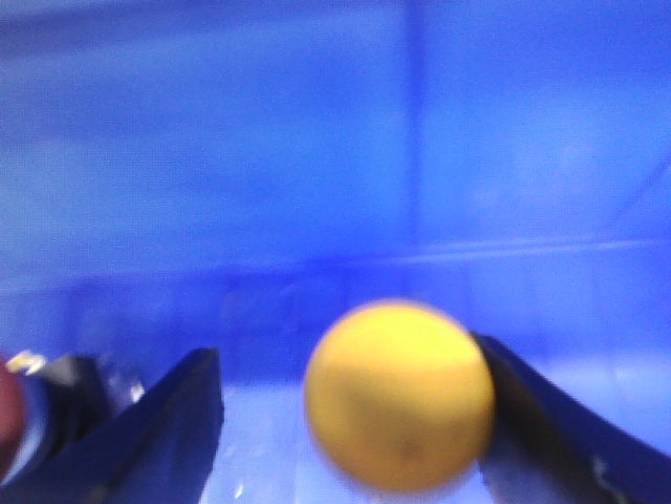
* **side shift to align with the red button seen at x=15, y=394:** 8 cm to the left
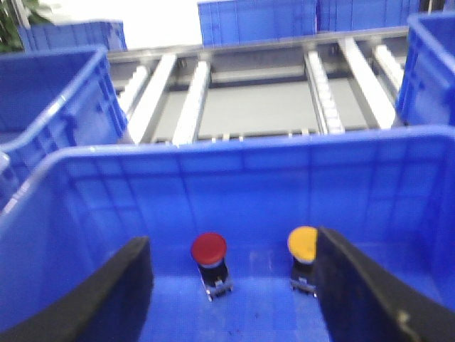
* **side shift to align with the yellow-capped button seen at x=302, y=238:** 7 cm to the right
